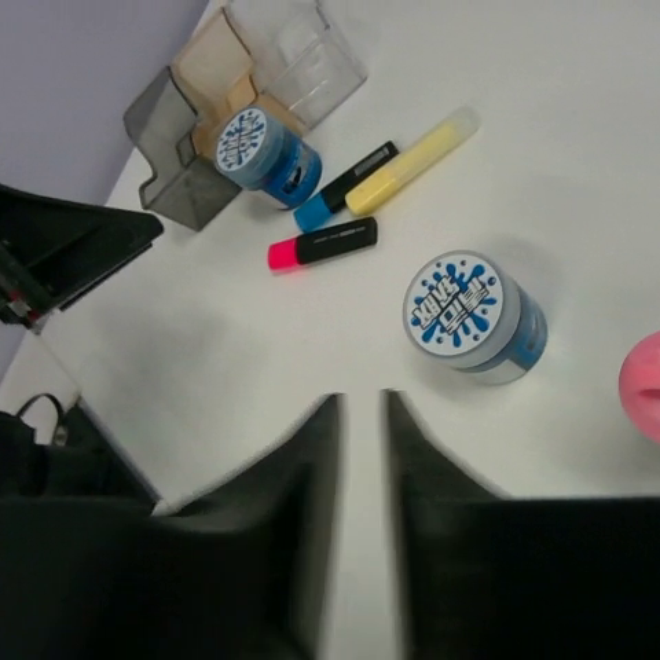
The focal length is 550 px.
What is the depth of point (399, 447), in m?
0.10
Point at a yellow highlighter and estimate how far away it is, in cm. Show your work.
Location: (381, 186)
Edges: (351, 209), (475, 114)
Span in pixels = sqrt((475 - 351)^2 + (209 - 114)^2) = 156 px
True span ≈ 11.8 cm
Depth = focal length * true span / span in pixels = 550 * 11.8 / 156 = 41.6 cm
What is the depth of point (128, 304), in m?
0.61
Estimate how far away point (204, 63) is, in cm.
57.2
